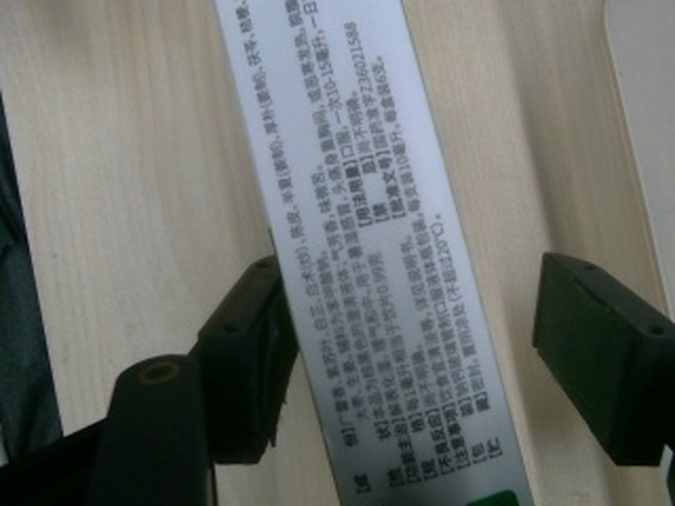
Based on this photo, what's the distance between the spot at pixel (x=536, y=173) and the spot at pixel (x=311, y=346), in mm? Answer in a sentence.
The actual distance between the spot at pixel (x=536, y=173) and the spot at pixel (x=311, y=346) is close to 123 mm.
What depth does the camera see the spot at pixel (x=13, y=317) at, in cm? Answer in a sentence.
From the lens, the spot at pixel (x=13, y=317) is about 26.2 cm away.
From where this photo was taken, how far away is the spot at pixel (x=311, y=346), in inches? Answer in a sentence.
The spot at pixel (x=311, y=346) is at a depth of 2.6 in.
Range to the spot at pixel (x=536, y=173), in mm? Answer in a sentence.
Along the camera's viewing axis, the spot at pixel (x=536, y=173) is 156 mm out.
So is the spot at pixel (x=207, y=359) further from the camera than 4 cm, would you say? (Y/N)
Y
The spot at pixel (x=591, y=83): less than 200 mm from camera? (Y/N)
Y
